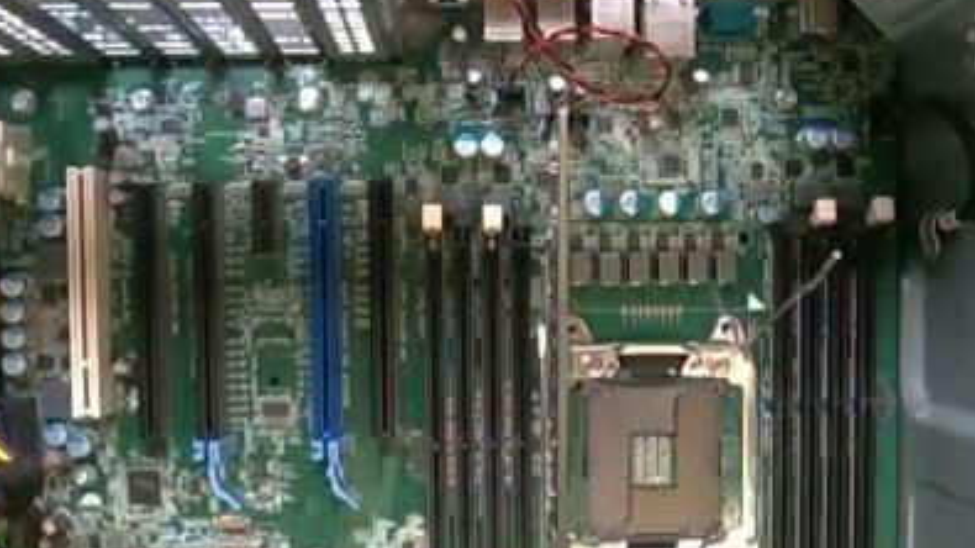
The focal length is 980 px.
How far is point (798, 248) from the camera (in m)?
0.348
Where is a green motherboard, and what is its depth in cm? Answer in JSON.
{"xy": [391, 344], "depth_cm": 34.2}
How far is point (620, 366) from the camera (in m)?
0.348
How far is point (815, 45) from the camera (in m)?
0.348
